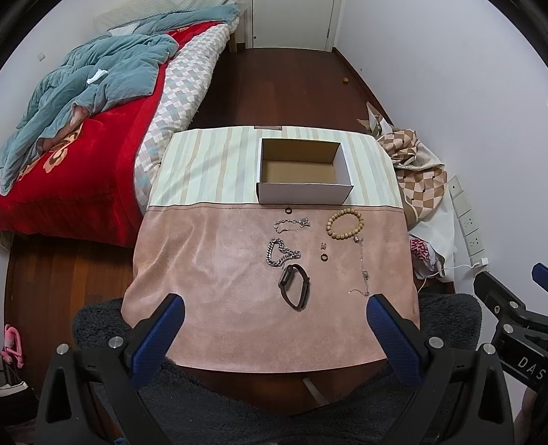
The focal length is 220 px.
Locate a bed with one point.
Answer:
(74, 130)

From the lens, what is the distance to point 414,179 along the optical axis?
79.7cm

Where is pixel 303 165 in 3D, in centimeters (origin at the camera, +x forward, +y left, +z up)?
(48.9, -6.6, 13.0)

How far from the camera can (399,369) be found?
67 mm

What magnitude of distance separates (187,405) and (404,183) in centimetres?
98.1

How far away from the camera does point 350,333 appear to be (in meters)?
0.336

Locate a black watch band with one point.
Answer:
[295, 285]

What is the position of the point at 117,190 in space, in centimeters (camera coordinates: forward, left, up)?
(44.3, 38.6, 8.2)

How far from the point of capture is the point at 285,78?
1.465 metres

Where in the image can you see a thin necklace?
(364, 271)

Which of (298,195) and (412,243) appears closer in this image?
(298,195)

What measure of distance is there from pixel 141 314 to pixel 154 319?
0.330 metres

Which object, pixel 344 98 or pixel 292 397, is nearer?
pixel 292 397

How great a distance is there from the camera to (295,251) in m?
0.400

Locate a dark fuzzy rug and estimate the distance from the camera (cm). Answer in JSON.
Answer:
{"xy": [237, 418], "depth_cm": 23.3}

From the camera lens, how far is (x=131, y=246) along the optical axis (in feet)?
2.020

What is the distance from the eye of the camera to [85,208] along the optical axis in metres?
0.471

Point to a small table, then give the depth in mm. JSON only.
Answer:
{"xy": [206, 273], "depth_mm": 375}

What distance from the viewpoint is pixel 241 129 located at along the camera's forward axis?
540 millimetres

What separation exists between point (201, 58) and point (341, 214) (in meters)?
0.921

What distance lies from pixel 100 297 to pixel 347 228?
101.6 centimetres

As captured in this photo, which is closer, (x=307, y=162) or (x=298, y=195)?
(x=298, y=195)

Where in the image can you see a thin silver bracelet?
[291, 224]
